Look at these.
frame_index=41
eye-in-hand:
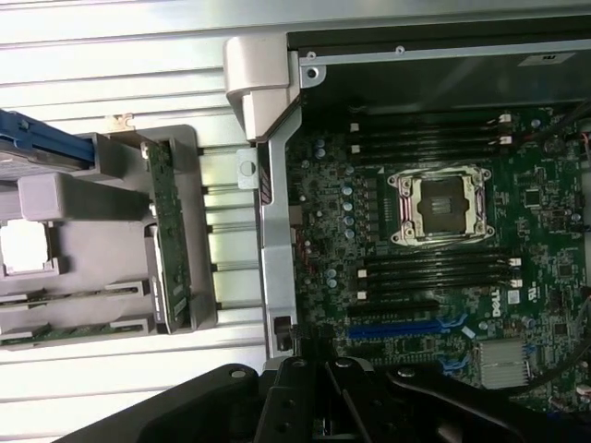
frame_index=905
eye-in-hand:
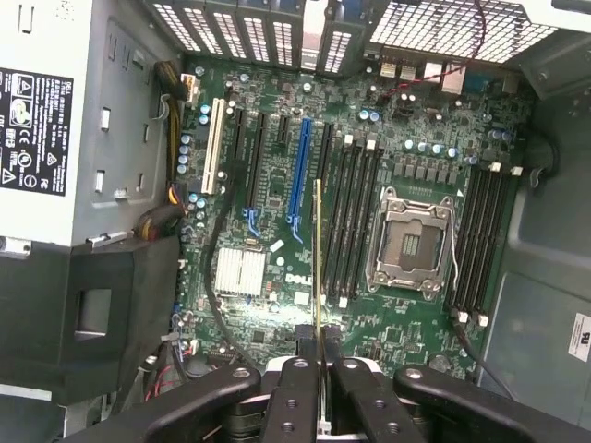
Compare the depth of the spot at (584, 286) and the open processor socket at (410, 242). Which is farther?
open processor socket at (410, 242)
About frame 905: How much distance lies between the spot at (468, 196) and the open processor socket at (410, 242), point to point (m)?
0.070
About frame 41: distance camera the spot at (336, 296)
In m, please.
0.354
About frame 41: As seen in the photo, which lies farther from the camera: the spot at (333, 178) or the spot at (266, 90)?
spot at (333, 178)
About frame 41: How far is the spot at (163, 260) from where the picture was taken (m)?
0.290
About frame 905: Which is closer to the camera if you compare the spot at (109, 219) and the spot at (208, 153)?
spot at (109, 219)
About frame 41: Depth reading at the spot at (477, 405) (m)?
0.086
